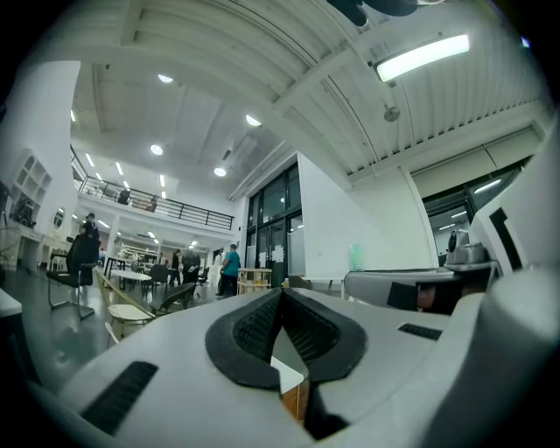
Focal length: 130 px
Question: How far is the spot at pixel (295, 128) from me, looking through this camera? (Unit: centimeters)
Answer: 135.3 cm

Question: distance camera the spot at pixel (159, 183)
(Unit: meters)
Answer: 4.607 m

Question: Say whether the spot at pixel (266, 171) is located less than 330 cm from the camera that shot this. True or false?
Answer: false

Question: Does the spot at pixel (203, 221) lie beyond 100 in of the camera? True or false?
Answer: true

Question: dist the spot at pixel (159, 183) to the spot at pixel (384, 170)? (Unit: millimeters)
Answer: 7835 mm

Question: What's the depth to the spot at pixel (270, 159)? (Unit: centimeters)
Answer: 455.7 cm

